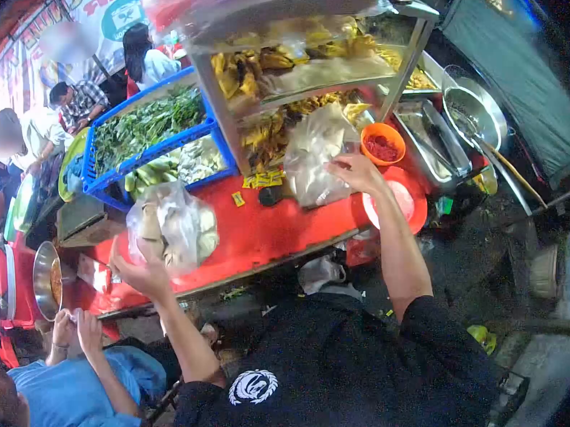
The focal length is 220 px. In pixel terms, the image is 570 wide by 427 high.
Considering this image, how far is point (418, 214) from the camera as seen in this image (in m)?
0.60

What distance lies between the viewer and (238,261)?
60.3 centimetres

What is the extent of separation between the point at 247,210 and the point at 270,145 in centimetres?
20.2

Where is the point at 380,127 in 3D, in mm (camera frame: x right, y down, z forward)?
(323, -289, 655)

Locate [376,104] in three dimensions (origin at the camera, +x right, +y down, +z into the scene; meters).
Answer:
(0.358, -0.423, 0.733)

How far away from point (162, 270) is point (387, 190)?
44.9 centimetres

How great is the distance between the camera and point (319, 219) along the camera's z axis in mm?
631

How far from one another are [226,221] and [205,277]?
0.18 m

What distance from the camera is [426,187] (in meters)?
0.63

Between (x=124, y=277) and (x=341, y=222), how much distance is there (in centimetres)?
56.5

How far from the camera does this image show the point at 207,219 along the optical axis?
564 millimetres

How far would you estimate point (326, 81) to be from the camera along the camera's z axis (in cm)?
46.0

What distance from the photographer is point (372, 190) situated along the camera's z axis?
1.368ft

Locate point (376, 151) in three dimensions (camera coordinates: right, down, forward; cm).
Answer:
(29.6, -20.2, 65.3)

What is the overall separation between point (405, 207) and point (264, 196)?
42.2 cm

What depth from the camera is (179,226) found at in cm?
46.9

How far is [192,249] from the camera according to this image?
20.14 inches
